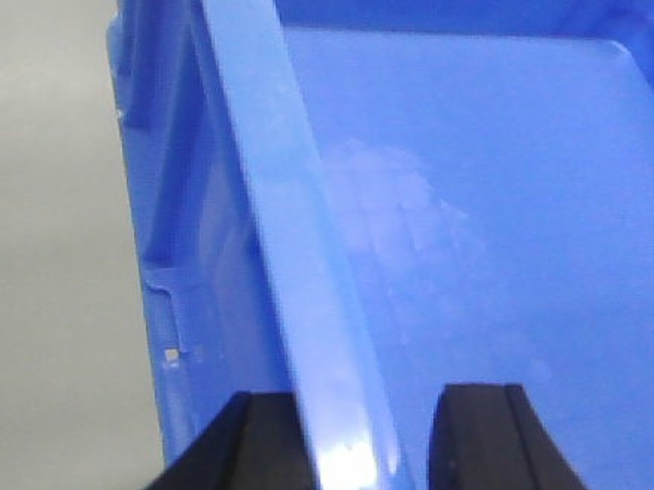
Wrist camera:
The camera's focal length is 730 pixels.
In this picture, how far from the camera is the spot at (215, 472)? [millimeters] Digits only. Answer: 91
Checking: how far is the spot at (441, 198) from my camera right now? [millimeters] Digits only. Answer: 358
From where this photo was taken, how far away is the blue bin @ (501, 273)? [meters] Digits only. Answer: 0.349
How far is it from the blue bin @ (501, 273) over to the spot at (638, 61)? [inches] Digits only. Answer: 5.9
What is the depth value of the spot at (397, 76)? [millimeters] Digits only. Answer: 399
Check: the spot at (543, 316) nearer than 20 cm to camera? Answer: no
